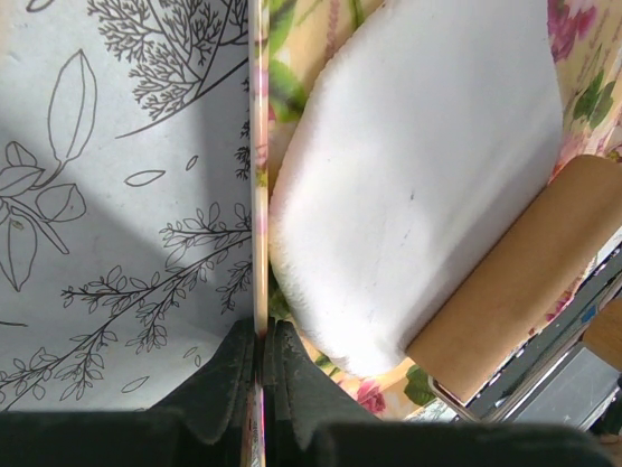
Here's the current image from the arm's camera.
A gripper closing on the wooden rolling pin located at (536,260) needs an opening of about 1.2 inches.
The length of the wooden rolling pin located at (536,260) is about 4.1 inches.
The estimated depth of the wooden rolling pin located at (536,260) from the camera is 7.1 inches.
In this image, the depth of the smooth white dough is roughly 5.4 inches.
